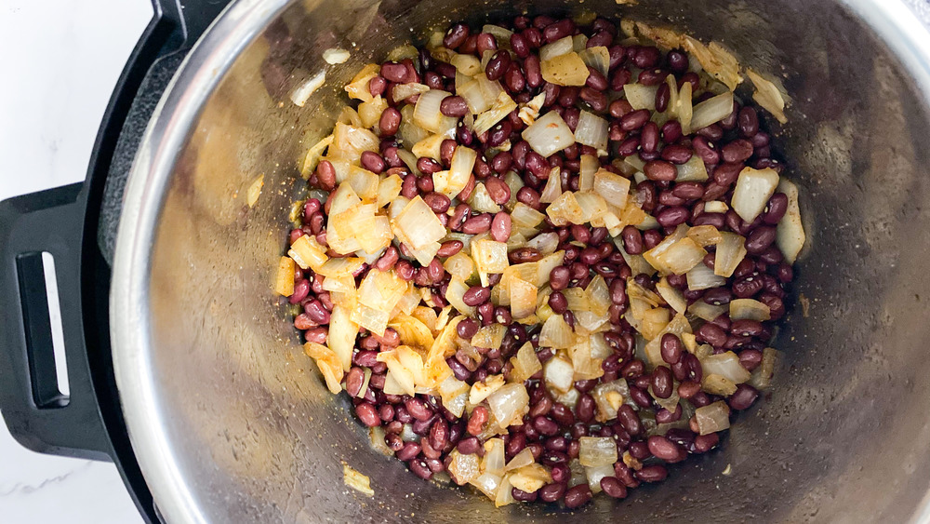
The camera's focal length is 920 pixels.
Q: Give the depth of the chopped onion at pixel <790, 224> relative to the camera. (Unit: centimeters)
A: 38.1 centimeters
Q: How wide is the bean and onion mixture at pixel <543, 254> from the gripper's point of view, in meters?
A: 0.221 meters
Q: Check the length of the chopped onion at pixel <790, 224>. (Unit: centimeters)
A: 3.4 centimeters
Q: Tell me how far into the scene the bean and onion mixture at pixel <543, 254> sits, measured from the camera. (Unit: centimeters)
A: 40.2 centimeters
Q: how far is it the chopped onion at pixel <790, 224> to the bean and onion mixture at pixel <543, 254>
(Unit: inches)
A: 4.1 inches
